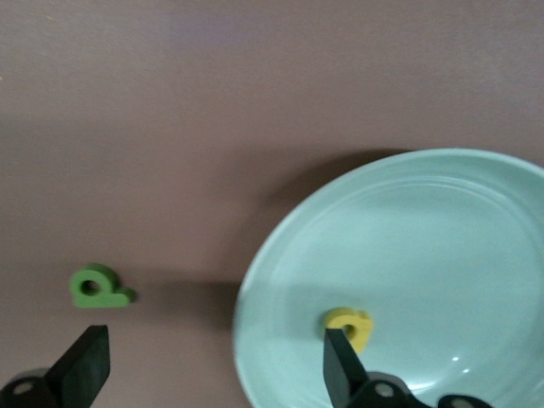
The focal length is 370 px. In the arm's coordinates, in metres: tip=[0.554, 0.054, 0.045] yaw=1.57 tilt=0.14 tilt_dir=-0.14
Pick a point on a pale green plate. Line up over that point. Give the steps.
Pale green plate: at (425, 239)
Going straight down, the gripper lands at: (225, 284)
Gap right in the image ≈ 0.110 m
Gap up in the image ≈ 0.028 m
Image right, in the arm's axes = (cos(yaw), sin(yaw)) = (cos(1.57), sin(1.57)) = (0.001, 1.000)
Image up, in the arm's axes = (-sin(yaw), cos(yaw)) = (-1.000, 0.001)
Move = gap right × image right + gap up × image up = 0.110 × (0.001, 1.000) + 0.028 × (-1.000, 0.001) = (-0.028, 0.110) m
Target = tip + move = (0.554, 0.054) + (-0.028, 0.110) = (0.526, 0.164) m
Length of the move = √((-0.028)² + 0.110²) = 0.114 m
Already lined up (within 0.02 m)? 0.114 ≥ 0.02, so no
